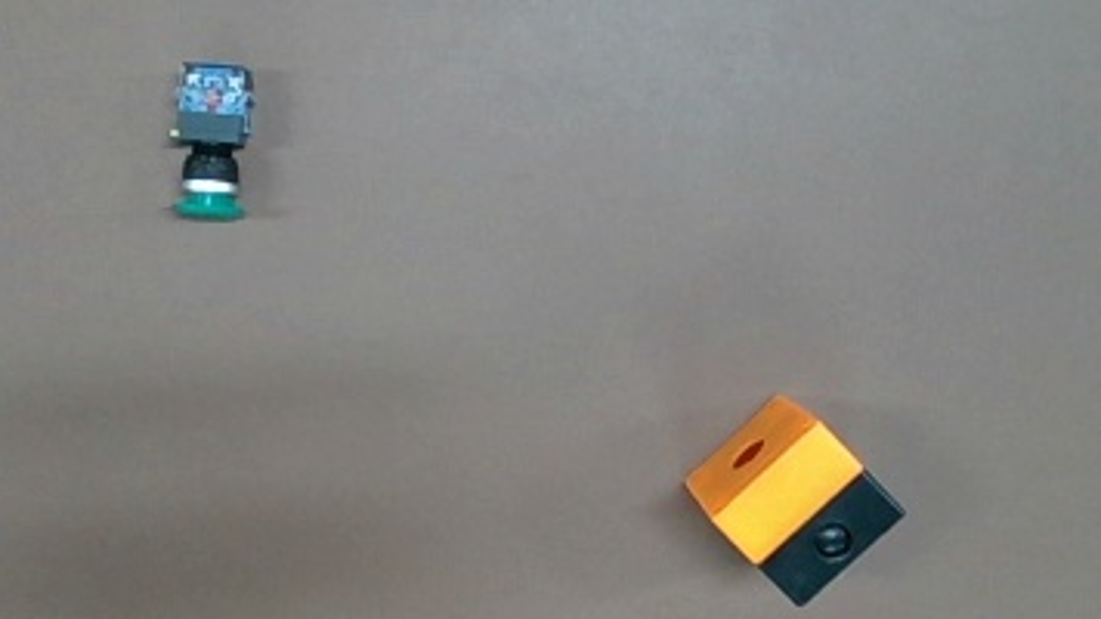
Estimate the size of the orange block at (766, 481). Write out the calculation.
Physical size ≈ 7.1 cm
Edge pixels: (718, 527), (825, 428)
Size in pixels = √((825 - 718)² + (527 - 428)²) = 146 px
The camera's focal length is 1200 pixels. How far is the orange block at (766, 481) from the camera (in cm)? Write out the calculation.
Distance = focal length × physical size / size in pixels = 1200 × 7.1 / 146 = 58.4 cm
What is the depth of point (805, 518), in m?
0.588
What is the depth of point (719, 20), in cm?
63.2
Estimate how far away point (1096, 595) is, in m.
0.668
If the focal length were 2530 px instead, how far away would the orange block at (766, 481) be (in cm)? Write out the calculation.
Distance = focal length × physical size / size in pixels = 2530 × 7.1 / 146 = 123.0 cm
